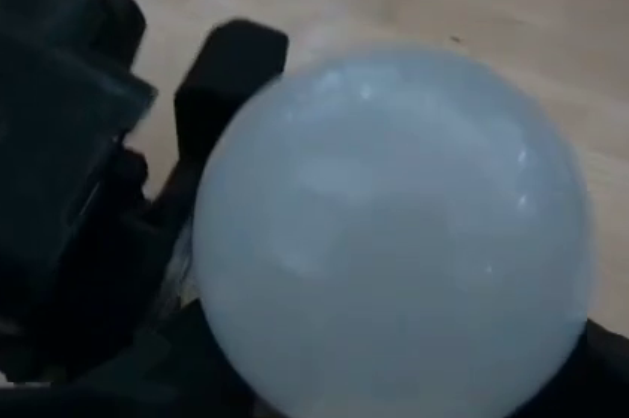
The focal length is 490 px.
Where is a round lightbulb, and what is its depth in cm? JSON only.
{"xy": [392, 236], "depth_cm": 6.6}
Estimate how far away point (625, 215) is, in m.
0.23
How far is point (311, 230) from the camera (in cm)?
6.8
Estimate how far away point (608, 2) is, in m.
0.31
